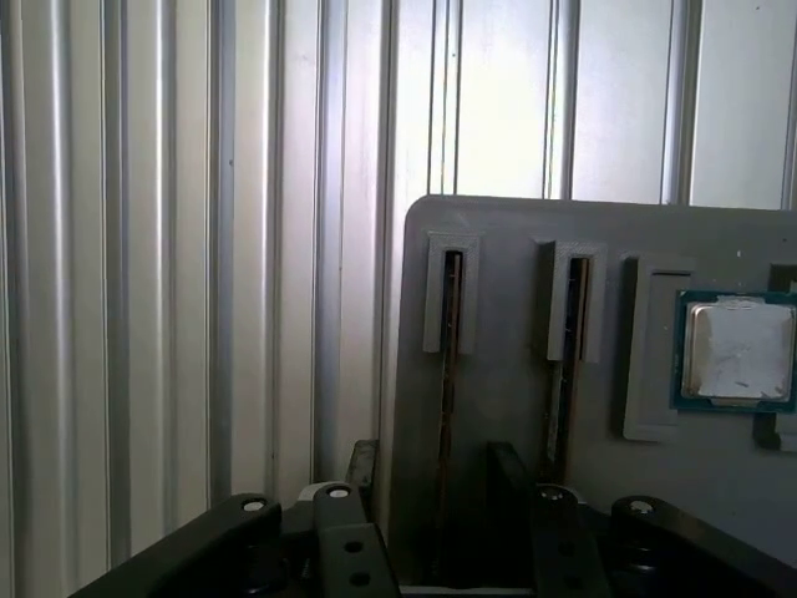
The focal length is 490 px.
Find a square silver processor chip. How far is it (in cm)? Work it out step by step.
Pixel: (740, 336)
Edges: (735, 404), (743, 296)
Span in pixels = sqrt((743 - 735)**2 + (404 - 296)**2) = 108 px
Physical span ~ 3.3 cm
Distance from the camera = focal length * physical span / span in pixels = 490 * 3.3 / 108 = 15.0 cm
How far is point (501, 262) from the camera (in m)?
0.16
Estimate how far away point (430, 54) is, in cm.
16.8
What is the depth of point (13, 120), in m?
0.18
